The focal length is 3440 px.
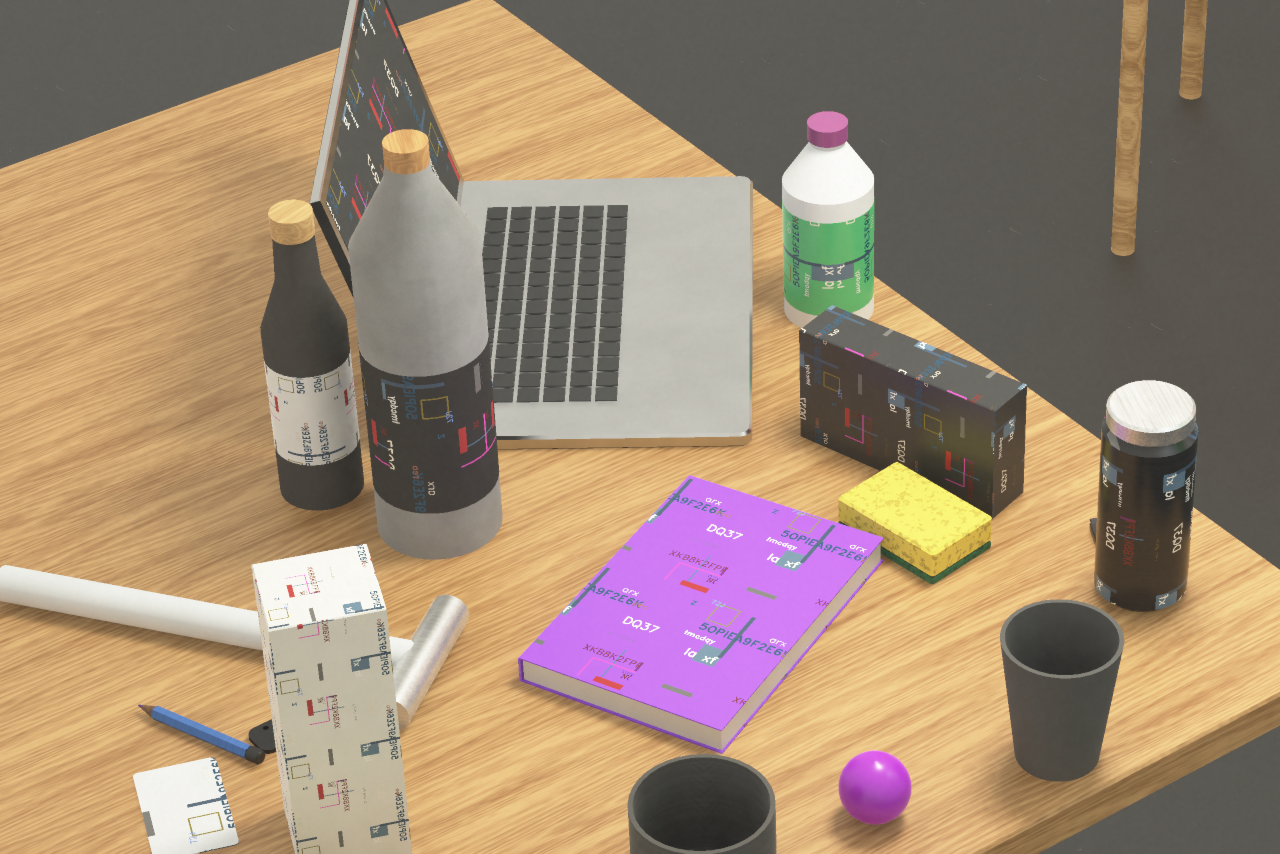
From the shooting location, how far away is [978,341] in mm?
4003

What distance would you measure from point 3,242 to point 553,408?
0.52 m

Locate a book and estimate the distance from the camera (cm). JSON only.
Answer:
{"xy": [702, 613], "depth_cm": 229.0}

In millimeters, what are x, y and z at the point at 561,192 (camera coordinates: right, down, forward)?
(-62, -186, 2735)

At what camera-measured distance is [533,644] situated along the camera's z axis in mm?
2270

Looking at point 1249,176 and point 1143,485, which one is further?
point 1249,176

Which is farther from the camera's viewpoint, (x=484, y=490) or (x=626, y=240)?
(x=626, y=240)

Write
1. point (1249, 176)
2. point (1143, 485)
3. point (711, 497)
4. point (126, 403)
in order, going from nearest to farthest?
1. point (1143, 485)
2. point (711, 497)
3. point (126, 403)
4. point (1249, 176)

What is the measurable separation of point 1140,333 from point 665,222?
1426 mm

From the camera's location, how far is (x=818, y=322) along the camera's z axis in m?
2.43

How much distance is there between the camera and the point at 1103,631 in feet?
7.08

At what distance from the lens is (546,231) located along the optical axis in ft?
8.82

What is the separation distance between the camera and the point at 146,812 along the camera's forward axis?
218.1 cm

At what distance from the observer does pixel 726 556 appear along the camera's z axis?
2338 millimetres

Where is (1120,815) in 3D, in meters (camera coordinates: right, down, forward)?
(0.467, 0.378, 3.346)

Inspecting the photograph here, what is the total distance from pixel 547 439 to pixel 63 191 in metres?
0.55

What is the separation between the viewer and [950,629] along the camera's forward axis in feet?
7.54

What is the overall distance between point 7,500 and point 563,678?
18.24 inches
